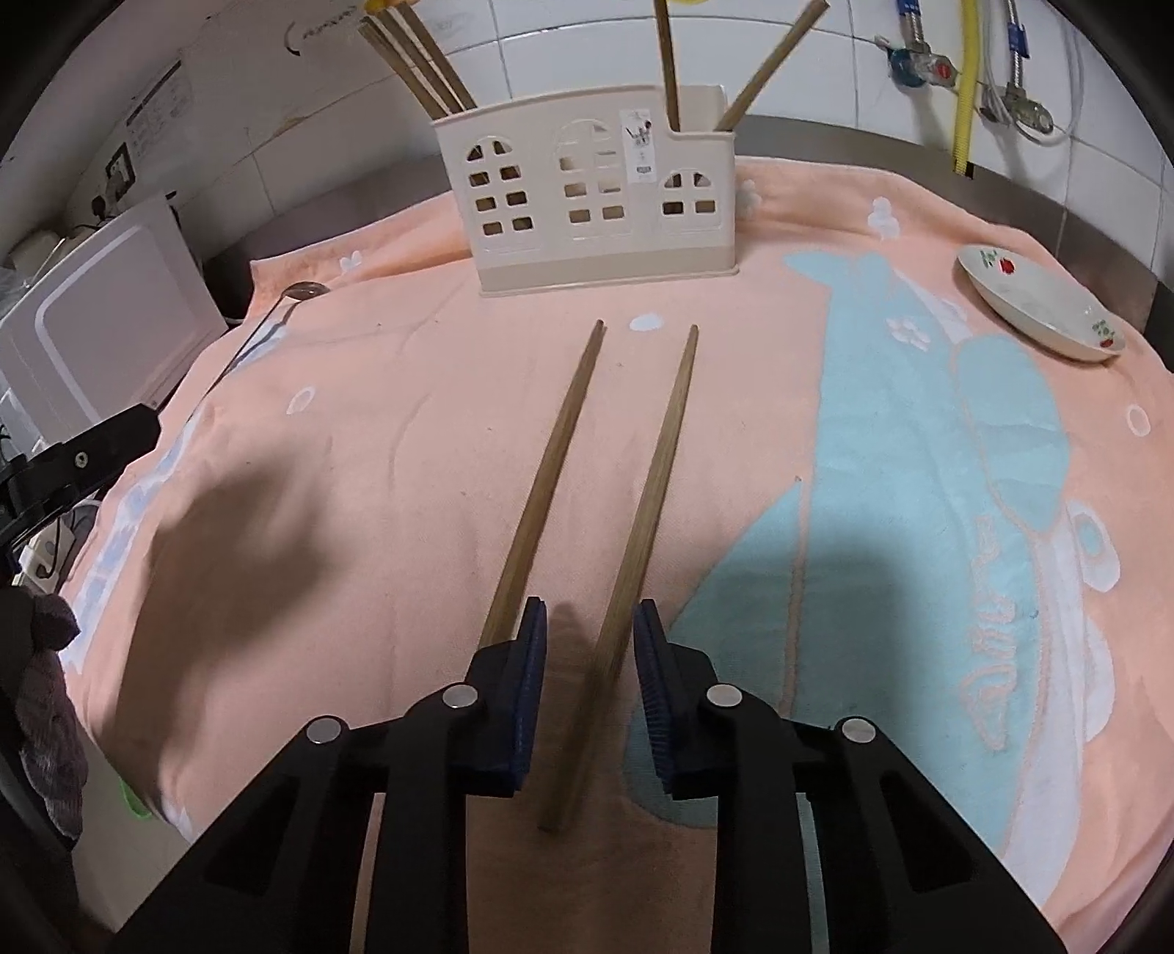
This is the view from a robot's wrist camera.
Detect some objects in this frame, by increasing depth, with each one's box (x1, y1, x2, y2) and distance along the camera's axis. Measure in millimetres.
- wooden chopstick: [539, 325, 699, 832]; 111 mm
- wooden chopstick: [478, 321, 605, 648]; 145 mm
- white plastic utensil basket: [434, 85, 737, 294]; 237 mm

